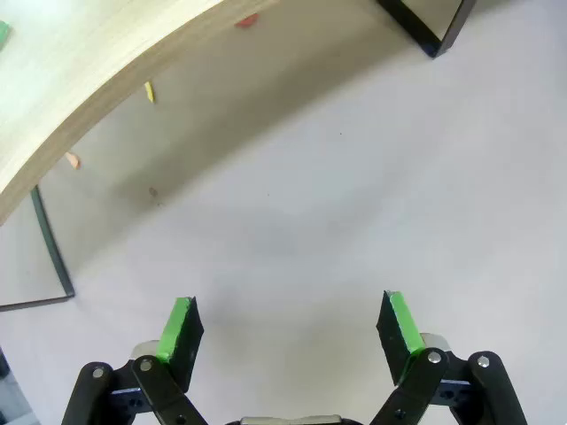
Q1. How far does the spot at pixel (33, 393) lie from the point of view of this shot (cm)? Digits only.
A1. 26.1

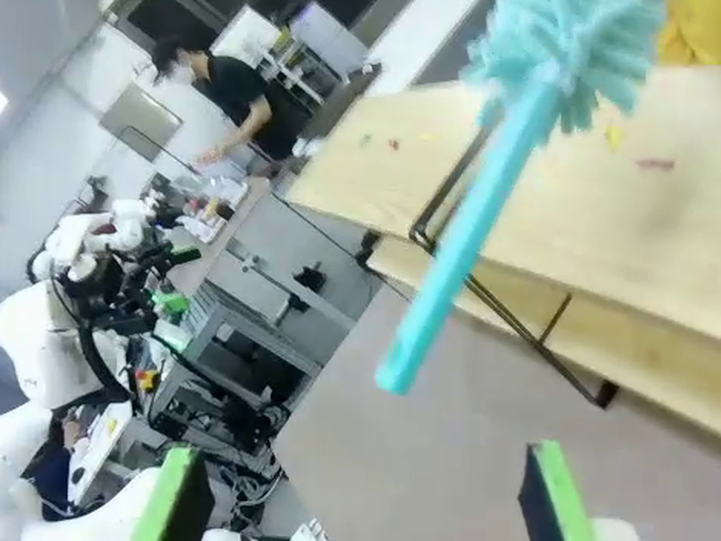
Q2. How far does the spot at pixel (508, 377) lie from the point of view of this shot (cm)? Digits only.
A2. 76.2

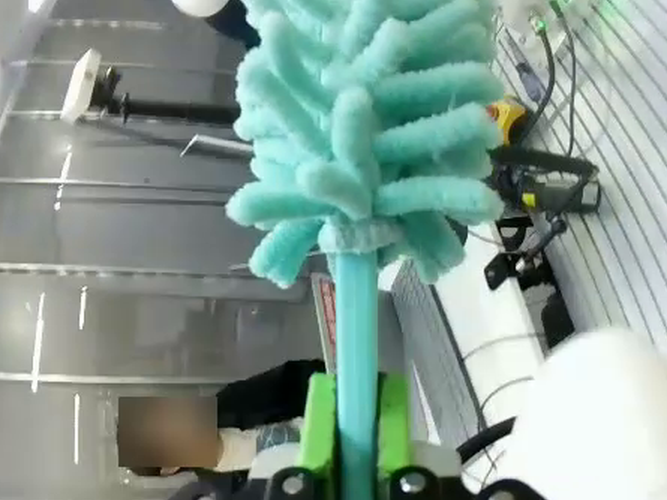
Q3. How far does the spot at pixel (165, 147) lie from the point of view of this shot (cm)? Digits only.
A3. 369.2

